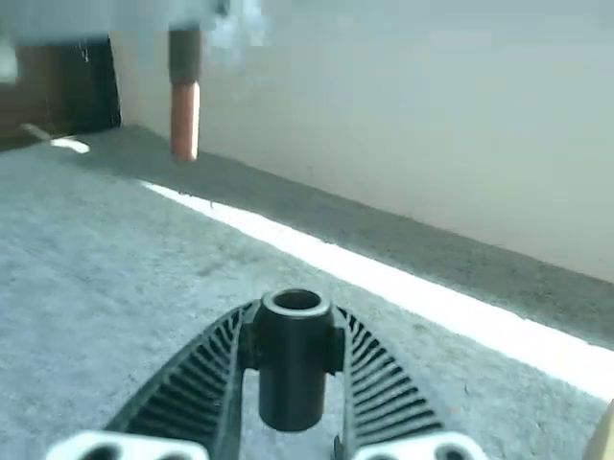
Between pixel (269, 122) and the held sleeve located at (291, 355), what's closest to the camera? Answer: The held sleeve located at (291, 355).
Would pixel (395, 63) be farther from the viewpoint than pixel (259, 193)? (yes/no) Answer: No.
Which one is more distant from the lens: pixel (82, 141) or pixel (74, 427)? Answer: Pixel (82, 141).
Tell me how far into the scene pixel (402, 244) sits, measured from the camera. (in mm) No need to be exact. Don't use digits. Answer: Four hundred fifty-six millimetres.
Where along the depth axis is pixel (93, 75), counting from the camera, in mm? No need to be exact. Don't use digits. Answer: Six hundred seventy-six millimetres.
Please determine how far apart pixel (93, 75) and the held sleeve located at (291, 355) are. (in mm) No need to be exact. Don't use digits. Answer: Seven hundred thirteen millimetres.
